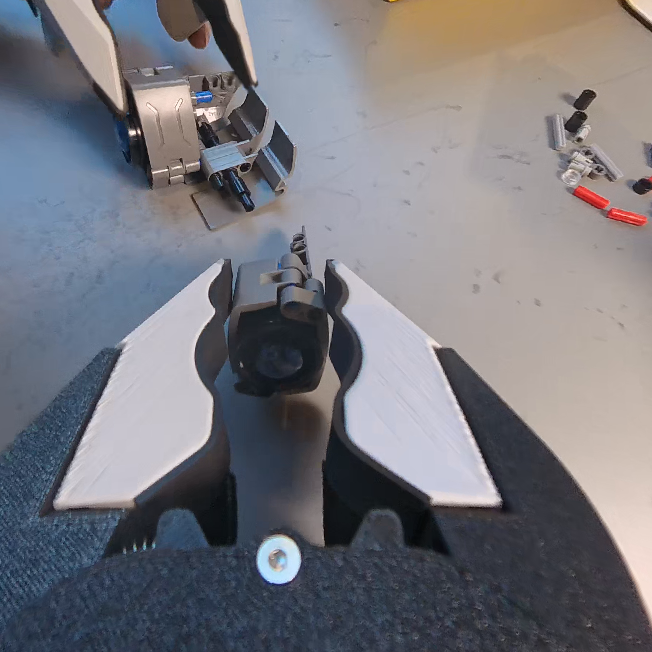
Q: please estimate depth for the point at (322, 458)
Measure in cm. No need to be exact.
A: 16
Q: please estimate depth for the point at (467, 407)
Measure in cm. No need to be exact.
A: 8
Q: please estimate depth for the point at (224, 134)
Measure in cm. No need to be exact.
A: 20
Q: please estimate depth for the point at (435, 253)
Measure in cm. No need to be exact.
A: 19
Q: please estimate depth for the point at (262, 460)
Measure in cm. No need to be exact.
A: 15
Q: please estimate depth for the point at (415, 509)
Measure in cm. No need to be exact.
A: 7
